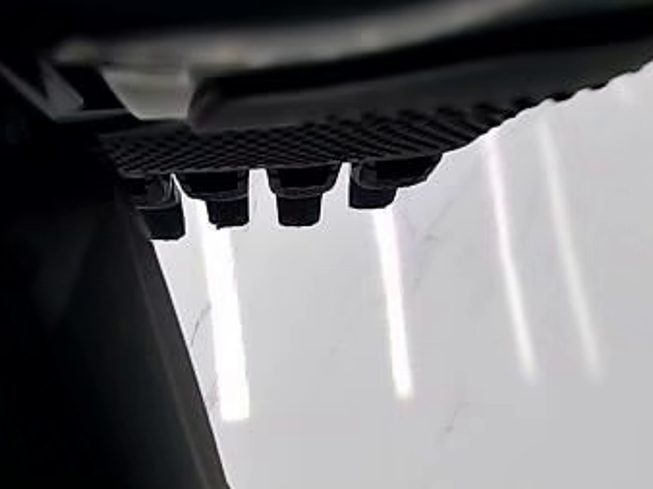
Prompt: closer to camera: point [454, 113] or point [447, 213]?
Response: point [454, 113]

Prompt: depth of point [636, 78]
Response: 27 inches

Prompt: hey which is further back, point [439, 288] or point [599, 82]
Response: point [439, 288]

